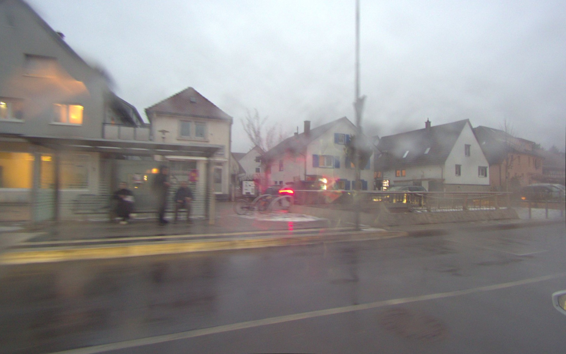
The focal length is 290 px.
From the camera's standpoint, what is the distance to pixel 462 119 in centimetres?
3593

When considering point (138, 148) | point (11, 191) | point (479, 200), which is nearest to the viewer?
point (138, 148)

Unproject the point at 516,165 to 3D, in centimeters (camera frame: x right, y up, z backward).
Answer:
(3693, 216, -4630)

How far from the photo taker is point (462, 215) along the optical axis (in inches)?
422

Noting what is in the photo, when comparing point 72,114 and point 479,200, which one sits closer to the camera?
point 479,200

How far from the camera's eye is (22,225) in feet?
24.1

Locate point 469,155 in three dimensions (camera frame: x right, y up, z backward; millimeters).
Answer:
(22890, 2829, -36076)

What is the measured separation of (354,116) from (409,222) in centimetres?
383

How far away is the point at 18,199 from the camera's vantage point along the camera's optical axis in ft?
58.6

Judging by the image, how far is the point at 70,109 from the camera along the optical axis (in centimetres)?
1904

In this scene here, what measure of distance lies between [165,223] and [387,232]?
6642mm

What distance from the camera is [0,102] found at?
18177 millimetres

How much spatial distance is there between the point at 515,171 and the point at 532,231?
46.5 meters

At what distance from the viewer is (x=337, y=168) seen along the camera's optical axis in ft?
94.1

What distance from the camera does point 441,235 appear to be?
866cm

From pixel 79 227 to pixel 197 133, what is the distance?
15.9 m

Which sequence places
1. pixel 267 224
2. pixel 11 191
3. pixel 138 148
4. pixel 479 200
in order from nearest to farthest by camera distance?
pixel 267 224 → pixel 138 148 → pixel 479 200 → pixel 11 191

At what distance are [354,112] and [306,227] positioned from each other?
3.38 meters

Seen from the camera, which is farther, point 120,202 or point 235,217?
point 235,217

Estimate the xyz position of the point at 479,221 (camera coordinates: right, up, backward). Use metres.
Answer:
(7.05, -1.46, -10.52)

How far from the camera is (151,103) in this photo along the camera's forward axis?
20.9m

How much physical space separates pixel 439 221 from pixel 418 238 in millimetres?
997

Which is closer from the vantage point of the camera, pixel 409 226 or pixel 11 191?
pixel 409 226
